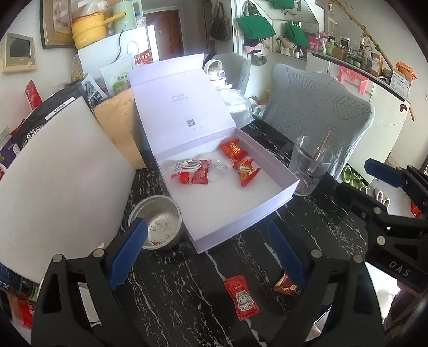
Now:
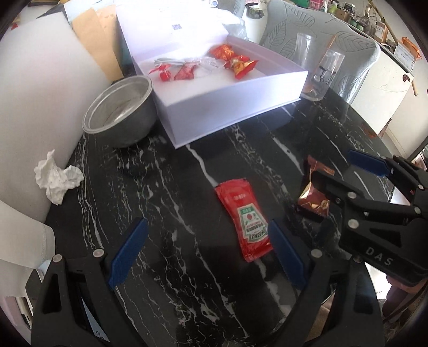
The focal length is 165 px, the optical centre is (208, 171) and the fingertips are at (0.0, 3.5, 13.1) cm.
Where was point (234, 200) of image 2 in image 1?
[234, 289]
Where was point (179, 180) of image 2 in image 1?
[201, 274]
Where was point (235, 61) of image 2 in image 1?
[241, 168]
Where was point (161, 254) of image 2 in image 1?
[191, 316]
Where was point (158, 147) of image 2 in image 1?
[186, 251]
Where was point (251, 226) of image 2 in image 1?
[243, 302]
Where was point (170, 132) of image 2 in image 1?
[195, 245]
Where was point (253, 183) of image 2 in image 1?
[247, 277]
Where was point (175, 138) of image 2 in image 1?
[197, 248]
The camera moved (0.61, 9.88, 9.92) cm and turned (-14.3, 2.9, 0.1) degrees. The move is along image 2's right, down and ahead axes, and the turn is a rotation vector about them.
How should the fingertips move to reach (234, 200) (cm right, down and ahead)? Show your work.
Same point in image 1: (234, 289)
Lens distortion: too large to triangulate
Depth: about 14.1 cm
Right of the camera = (x - centre x) * depth / focal length = (234 - 208) * 14.1 / 165 = 2.2 cm
Down from the camera = (y - centre y) * depth / focal length = (200 - 171) * 14.1 / 165 = 2.5 cm
From the fingertips = (right, down, depth) - fingertips = (2.2, 2.5, 14.1) - (0.0, 3.5, 13.1) = (2.2, -1.0, 1.0) cm
Would the fingertips close on that exact spot? maybe
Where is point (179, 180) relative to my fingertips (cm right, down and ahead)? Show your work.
Same point in image 1: (201, 274)
Lens distortion: too large to triangulate
Depth: about 16.4 cm
Right of the camera = (x - centre x) * depth / focal length = (179 - 208) * 16.4 / 165 = -2.9 cm
Down from the camera = (y - centre y) * depth / focal length = (180 - 171) * 16.4 / 165 = 0.9 cm
From the fingertips = (right, down, depth) - fingertips = (-2.9, 0.9, 16.4) - (0.0, 3.5, 13.1) = (-2.9, -2.6, 3.3) cm
Would the fingertips close on that exact spot? no
